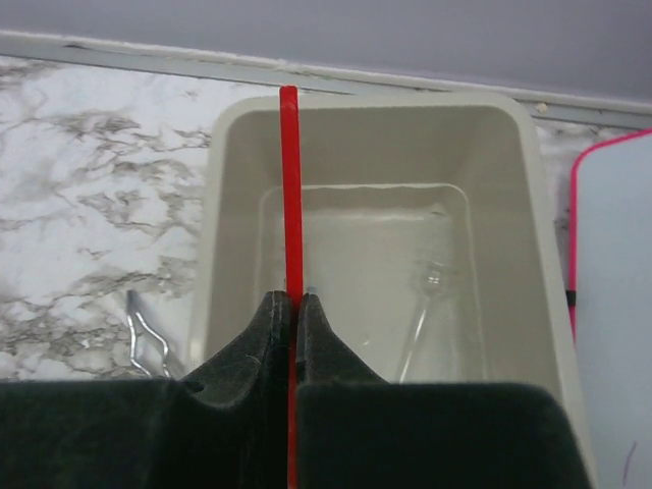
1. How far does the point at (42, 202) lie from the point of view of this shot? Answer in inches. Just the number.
17.6
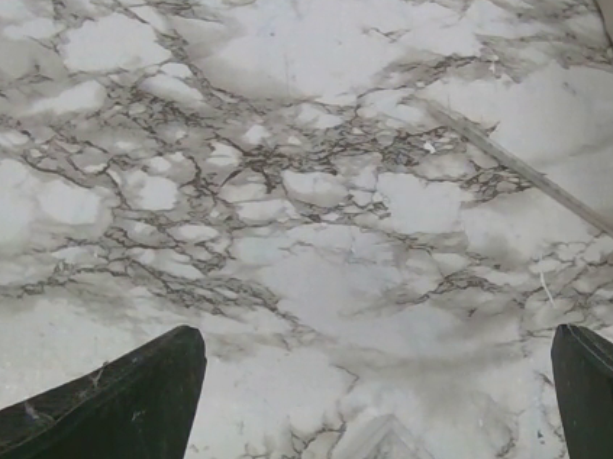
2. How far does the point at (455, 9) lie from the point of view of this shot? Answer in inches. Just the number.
17.8
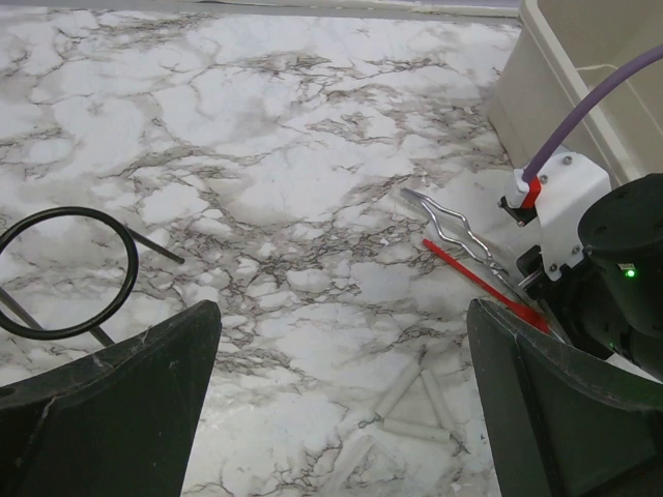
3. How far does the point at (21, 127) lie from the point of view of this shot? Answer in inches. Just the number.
17.5
